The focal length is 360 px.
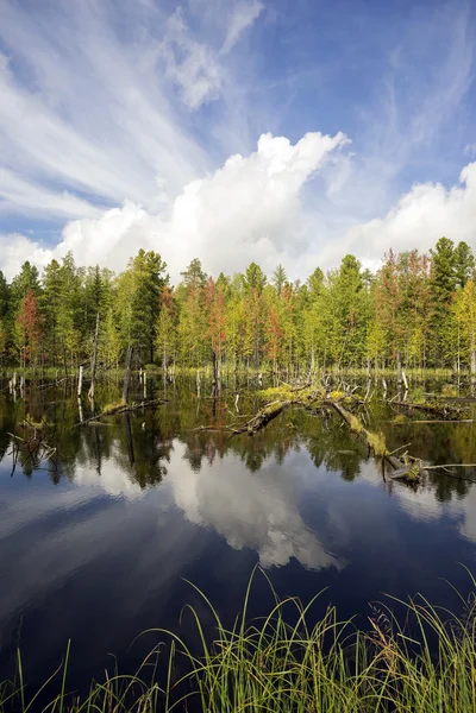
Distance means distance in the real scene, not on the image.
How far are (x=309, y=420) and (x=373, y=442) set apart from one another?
1106 centimetres

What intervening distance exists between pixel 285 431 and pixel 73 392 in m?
35.0

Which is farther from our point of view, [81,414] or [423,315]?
[423,315]

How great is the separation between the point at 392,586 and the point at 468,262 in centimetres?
7027

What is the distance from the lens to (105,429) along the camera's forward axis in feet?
84.8

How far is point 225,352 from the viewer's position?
73438mm

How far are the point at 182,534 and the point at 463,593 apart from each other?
7732 millimetres

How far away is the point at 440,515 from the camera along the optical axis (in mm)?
12250

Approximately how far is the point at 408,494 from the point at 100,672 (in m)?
11.9

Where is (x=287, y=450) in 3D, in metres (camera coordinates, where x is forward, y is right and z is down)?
(20.61, 2.82, 5.41)

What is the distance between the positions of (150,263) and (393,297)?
132ft

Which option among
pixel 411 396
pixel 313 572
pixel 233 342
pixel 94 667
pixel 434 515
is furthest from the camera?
pixel 233 342

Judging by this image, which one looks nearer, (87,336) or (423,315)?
(423,315)

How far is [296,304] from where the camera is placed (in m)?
69.8

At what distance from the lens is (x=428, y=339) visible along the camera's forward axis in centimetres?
6078

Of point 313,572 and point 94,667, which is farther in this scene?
point 313,572

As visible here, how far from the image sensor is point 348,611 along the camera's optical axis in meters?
8.01

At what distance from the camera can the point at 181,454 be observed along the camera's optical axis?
20.2m

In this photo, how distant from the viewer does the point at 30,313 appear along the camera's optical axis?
5850 cm

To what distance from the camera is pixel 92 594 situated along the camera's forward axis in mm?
8828

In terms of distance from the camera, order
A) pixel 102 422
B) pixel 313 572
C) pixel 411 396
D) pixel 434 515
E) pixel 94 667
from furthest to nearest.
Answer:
pixel 411 396, pixel 102 422, pixel 434 515, pixel 313 572, pixel 94 667

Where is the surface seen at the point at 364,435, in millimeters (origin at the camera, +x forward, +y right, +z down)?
(23281, 8189, 5114)

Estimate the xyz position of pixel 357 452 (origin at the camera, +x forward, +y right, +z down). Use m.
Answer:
(20.08, 6.66, 5.34)
